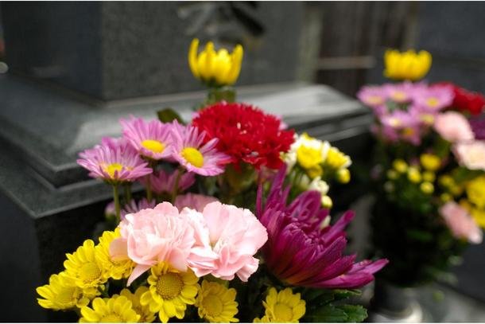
How far does the camera sit from the pink daisy at pixel [114, 162]? Use a full sentence.

The pink daisy at pixel [114, 162] is at a depth of 47.7 centimeters.

How much does the purple chrysanthemum at pixel [308, 243] measure along its longest side? Use a full sentence.

The length of the purple chrysanthemum at pixel [308, 243] is about 9.3 centimeters.

What's the physical length of the pink daisy at pixel [114, 162]? Use a full sentence.

Physically, the pink daisy at pixel [114, 162] is about 5.4 centimeters in length.

What's the overall length of the pink carnation at pixel [154, 239]? Use a full sentence.

The real-world length of the pink carnation at pixel [154, 239] comes to approximately 5.3 centimeters.

